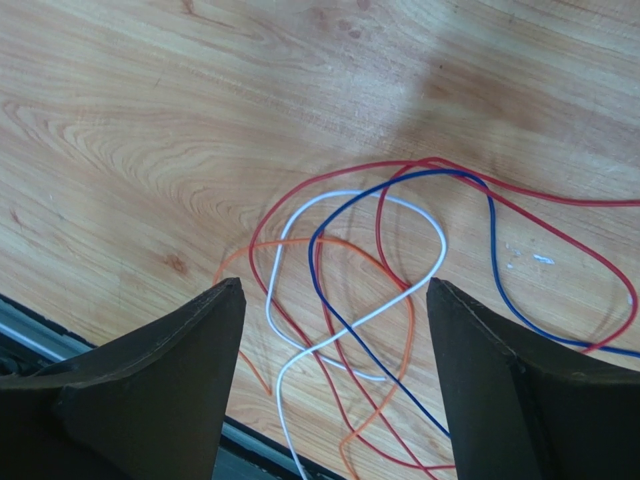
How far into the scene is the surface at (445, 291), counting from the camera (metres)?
I'd say 0.12 m.
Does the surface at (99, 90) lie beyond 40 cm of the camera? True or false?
False.
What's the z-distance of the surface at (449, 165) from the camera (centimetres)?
I'd estimate 17 cm.
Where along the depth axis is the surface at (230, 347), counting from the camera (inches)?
I'd say 5 in.
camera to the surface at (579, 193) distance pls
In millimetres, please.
The surface at (579, 193) sits about 161 mm away.
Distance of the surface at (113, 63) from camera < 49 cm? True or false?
True.
